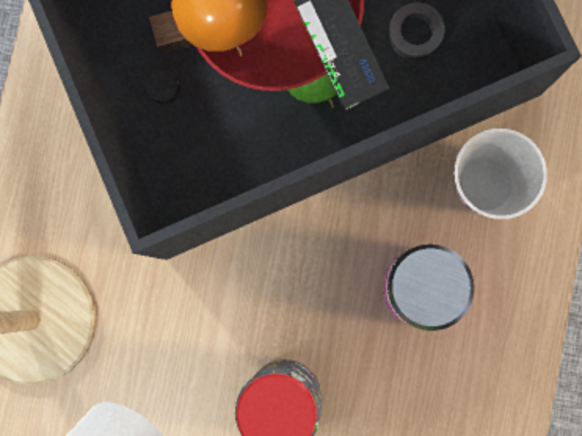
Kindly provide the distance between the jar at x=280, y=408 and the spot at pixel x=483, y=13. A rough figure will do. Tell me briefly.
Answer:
17 in or so.
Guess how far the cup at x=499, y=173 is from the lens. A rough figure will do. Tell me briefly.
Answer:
39 in or so.
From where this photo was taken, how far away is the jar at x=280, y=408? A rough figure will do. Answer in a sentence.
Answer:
It's roughly 34 in from the lens.
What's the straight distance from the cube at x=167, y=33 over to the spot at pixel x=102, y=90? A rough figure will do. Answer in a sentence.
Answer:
The distance is about 3 in.
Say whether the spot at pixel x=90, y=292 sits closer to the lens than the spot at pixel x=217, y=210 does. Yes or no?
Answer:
no
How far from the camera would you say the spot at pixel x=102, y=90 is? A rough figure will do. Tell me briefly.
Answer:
Approximately 40 in.
